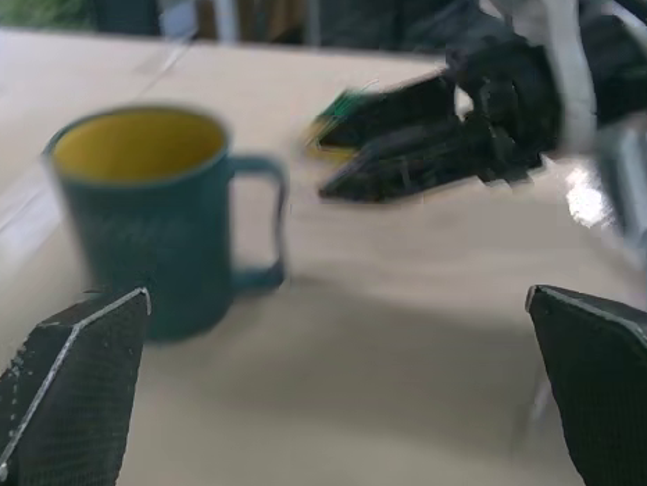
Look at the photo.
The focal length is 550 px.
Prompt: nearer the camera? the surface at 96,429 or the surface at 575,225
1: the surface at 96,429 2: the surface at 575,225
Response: 1

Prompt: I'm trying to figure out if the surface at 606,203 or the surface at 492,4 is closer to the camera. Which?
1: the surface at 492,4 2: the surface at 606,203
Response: 1

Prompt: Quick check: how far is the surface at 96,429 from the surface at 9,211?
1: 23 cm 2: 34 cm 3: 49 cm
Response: 2

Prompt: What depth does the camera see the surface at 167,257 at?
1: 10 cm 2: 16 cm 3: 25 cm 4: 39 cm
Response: 3

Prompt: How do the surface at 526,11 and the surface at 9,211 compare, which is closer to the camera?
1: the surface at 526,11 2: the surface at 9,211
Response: 1

